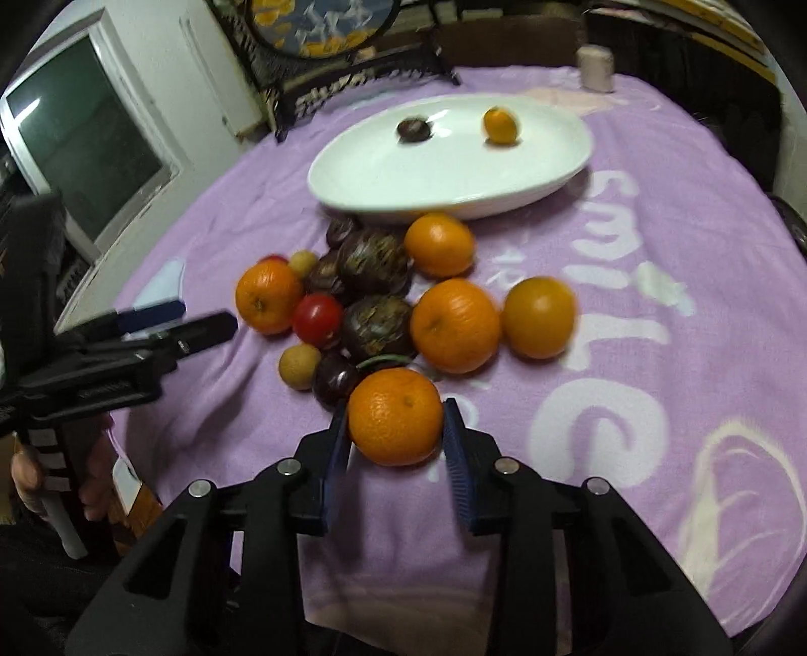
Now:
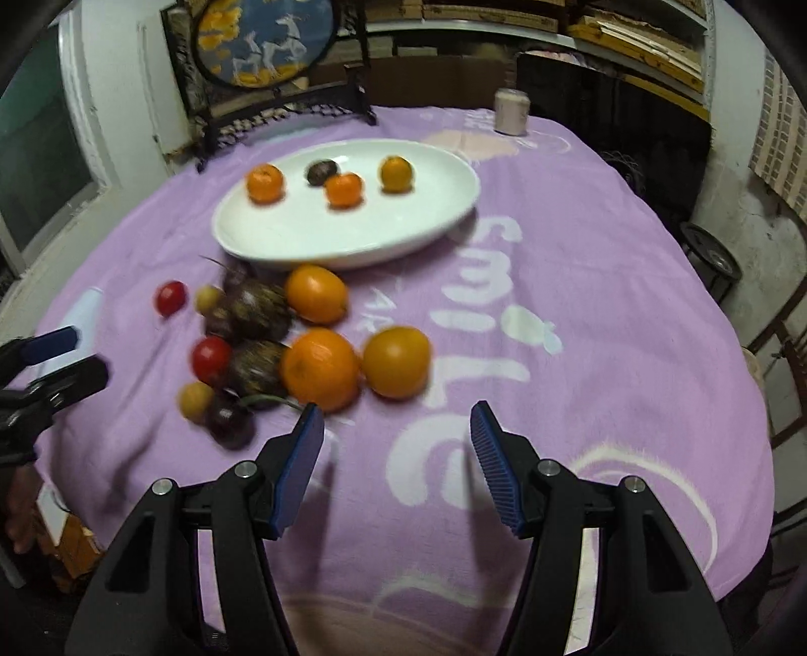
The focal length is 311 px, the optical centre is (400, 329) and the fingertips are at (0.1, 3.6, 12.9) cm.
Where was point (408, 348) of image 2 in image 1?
[555, 301]
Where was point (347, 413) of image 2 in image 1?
[482, 376]
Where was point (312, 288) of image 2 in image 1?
[437, 237]
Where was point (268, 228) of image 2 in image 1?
[374, 180]
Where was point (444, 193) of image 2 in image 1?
[556, 144]
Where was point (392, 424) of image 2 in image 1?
[534, 388]
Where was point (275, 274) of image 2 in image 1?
[386, 228]
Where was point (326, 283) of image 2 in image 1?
[451, 232]
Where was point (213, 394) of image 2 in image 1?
[320, 357]
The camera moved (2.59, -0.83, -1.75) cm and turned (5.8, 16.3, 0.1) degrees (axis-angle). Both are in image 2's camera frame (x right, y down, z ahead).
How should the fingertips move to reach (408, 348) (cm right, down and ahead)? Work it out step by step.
Match in image 1: (555, 301)
Lens distortion: too large to triangulate
Depth ≈ 14.6 cm
Right of the camera = (x − centre x) × depth ÷ focal length = (408 − 400) × 14.6 ÷ 311 = 0.4 cm
Down from the camera = (y − centre y) × depth ÷ focal length = (348 − 329) × 14.6 ÷ 311 = 0.9 cm
From the fingertips = (right, down, depth) − fingertips = (0.4, 0.9, 14.6) − (0.1, 3.6, 12.9) = (0.3, -2.7, 1.7) cm
Is that point where the fingertips would close? no
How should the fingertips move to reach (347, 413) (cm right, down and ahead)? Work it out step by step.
Match in image 1: (482, 376)
Lens distortion: too large to triangulate
Depth ≈ 15.8 cm
Right of the camera ≈ -2.8 cm
Down from the camera ≈ 4.4 cm
From the fingertips = (right, down, depth) − fingertips = (-2.8, 4.4, 15.8) − (0.1, 3.6, 12.9) = (-2.9, 0.8, 2.9) cm
Is that point where the fingertips would close? no
